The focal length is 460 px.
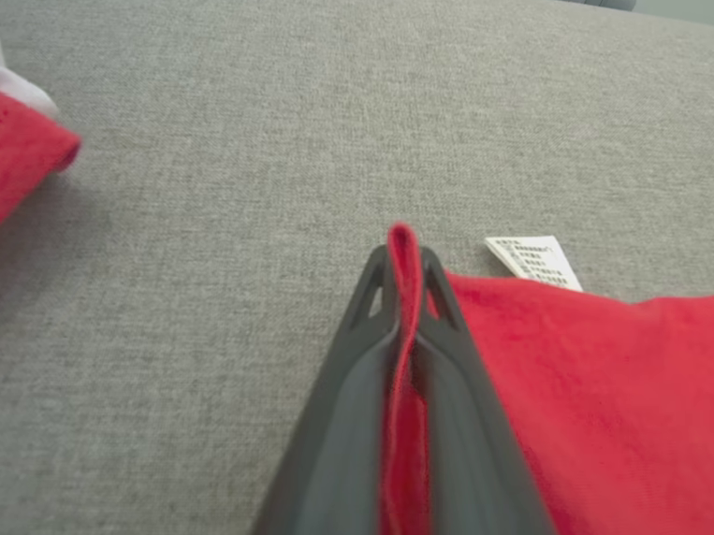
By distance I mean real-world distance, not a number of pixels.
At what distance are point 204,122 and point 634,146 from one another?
0.514 feet

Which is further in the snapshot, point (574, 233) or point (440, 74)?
point (440, 74)

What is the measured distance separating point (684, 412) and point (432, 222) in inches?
3.21

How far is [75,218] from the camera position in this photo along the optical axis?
12.9 centimetres

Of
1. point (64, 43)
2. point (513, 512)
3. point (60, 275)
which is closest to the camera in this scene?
point (513, 512)

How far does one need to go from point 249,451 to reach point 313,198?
0.07m

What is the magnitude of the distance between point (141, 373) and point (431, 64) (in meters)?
0.15

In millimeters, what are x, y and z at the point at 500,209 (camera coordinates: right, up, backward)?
(45, 19, -142)

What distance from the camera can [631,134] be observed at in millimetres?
167

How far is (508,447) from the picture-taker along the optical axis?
63 mm

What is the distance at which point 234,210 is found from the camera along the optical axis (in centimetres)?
13.4

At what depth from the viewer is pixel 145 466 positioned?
100 mm

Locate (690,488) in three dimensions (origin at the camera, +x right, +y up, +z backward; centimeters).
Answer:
(7.5, -5.1, -10.0)

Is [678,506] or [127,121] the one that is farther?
[127,121]

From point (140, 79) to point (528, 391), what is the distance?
16.2 centimetres

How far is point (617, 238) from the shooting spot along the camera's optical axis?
13.9 centimetres

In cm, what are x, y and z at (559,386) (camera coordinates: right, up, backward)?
(5.0, -3.0, -11.2)

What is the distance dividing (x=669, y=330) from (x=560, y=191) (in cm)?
5.4

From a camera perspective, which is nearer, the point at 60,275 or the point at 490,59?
the point at 60,275

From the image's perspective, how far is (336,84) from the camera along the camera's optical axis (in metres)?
0.17

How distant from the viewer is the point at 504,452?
62 millimetres

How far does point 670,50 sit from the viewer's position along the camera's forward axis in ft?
0.71

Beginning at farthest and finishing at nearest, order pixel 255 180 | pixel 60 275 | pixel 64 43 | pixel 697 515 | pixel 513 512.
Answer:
pixel 64 43 → pixel 255 180 → pixel 60 275 → pixel 697 515 → pixel 513 512
